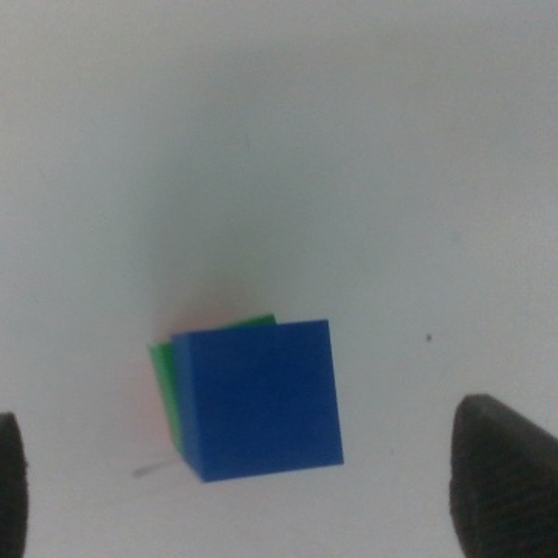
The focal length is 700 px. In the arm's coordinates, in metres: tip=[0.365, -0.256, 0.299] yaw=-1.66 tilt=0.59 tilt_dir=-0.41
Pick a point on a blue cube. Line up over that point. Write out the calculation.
Blue cube: pixel (258, 397)
Going straight down, the gripper lands at: (141, 421)
Gap right in the picture ≈ 0.032 m
Gap up in the picture ≈ 0.009 m
Picture right, in the arm's axes = (cos(yaw), sin(yaw)) = (cos(-1.66), sin(-1.66)) = (-0.089, -0.996)
Picture up, in the arm's axes = (-sin(yaw), cos(yaw)) = (0.996, -0.089)
Move = gap right × picture right + gap up × picture up = 0.032 × (-0.089, -0.996) + 0.009 × (0.996, -0.089) = (0.006, -0.033) m
Goal = tip + move = (0.365, -0.256) + (0.006, -0.033) = (0.371, -0.289) m
Length of the move = √(0.006² + (-0.033)²) = 0.034 m
Already lined up (within 0.02 m)? 0.034 ≥ 0.02, so no
